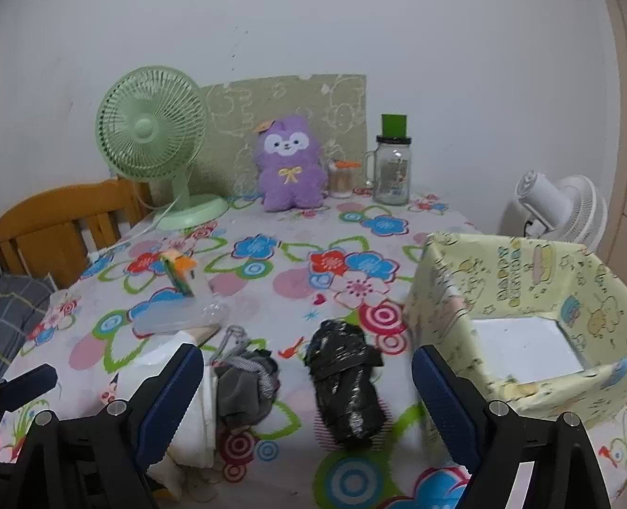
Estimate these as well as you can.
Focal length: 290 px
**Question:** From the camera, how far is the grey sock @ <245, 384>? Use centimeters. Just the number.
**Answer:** 18.2

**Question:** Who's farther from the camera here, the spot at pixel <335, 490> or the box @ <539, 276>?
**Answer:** box @ <539, 276>

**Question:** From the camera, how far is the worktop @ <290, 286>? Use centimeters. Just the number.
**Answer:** 34.2

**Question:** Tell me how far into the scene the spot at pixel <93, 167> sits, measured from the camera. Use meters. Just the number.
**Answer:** 0.610

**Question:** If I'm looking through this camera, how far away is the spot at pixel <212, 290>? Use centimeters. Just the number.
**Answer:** 34.1

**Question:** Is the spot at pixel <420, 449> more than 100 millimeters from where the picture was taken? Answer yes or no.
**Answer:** Yes.

